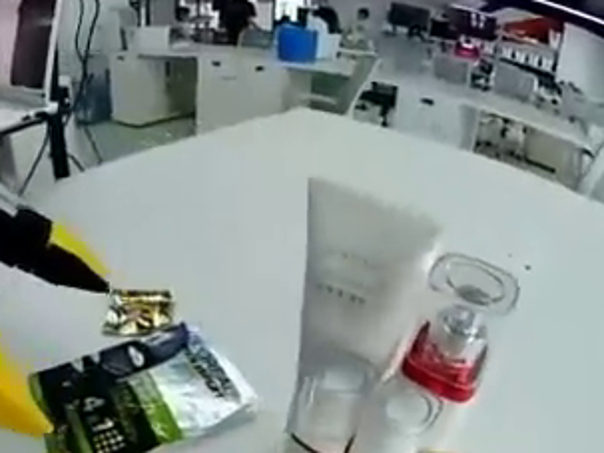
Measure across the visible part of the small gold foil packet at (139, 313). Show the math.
Actual size ~ 6.6 cm
Edge pixels: (106, 313), (174, 313)
Size in pixels = 174 - 106 = 68 px
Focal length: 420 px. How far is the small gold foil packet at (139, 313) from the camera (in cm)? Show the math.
Depth = focal length * actual size / size in pixels = 420 * 6.6 / 68 = 40.8 cm
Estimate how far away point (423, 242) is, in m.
0.151
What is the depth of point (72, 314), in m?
0.379
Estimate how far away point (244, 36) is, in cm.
369.8
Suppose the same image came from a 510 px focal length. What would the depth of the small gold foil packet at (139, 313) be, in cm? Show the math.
Depth = focal length * actual size / size in pixels = 510 * 6.6 / 68 = 49.5 cm
